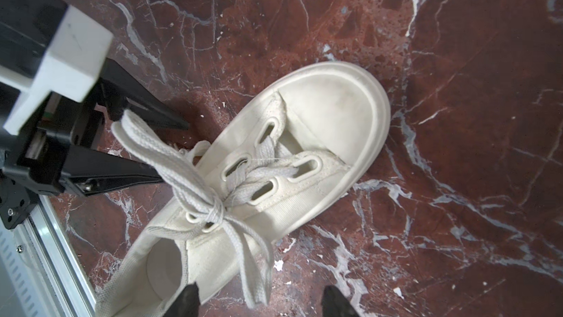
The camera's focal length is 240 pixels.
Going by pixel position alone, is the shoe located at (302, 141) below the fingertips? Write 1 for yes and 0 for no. 0.
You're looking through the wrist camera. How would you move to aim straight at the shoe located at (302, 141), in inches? 1.2 in right, 1.1 in up.
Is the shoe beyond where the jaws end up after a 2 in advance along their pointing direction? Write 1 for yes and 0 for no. 1
